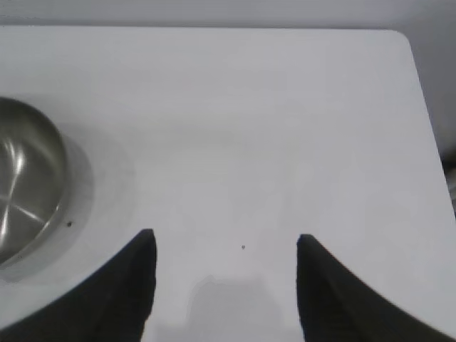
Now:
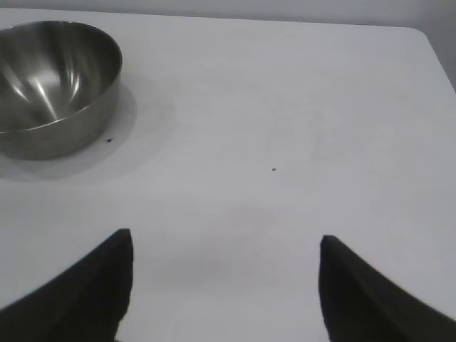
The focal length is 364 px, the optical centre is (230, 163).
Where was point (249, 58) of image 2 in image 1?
[206, 90]
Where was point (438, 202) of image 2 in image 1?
[390, 271]
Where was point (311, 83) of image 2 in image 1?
[274, 122]
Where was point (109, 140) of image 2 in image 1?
[69, 224]
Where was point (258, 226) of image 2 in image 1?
[227, 318]
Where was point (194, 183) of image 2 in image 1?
[163, 271]
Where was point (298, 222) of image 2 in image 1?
[264, 308]
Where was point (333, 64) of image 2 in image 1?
[296, 92]
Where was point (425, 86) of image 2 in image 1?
[389, 118]
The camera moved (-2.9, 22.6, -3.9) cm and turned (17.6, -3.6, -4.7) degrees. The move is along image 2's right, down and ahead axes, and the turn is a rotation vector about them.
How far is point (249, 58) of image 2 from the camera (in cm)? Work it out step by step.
Match in image 1: (206, 90)
Lens distortion: small
With the camera's turn undone = (206, 90) rotated by (-17.6, 3.6, 4.7) degrees = (231, 202)
Disparity in y = 202 - 58 = 144 px
Pixels from centre = 202 - 163 = 39 px
Depth = (focal length * move down - pixels from centre * move ahead) / disparity = (364 * 22.6 - 39 * (-3.9)) / 144 = (8226.4 - (-152.1)) / 144 = 8378.5 / 144 = 58.2 cm
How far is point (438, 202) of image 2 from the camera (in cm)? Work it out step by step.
Match in image 1: (390, 271)
Lens distortion: small
With the camera's turn undone = (390, 271) rotated by (-17.6, 3.6, 4.7) degrees = (432, 434)
Disparity in y = 434 - 202 = 232 px
Pixels from centre = 434 - 163 = 271 px
Depth = (focal length * move down - pixels from centre * move ahead) / disparity = (364 * 22.6 - 271 * (-3.9)) / 232 = (8226.4 - (-1056.9)) / 232 = 9283.3 / 232 = 40.0 cm
